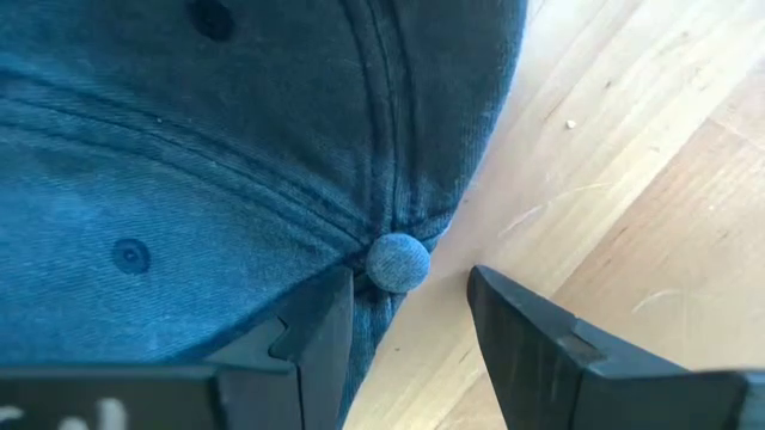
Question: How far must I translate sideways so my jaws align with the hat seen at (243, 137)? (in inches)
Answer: 1.7 inches left

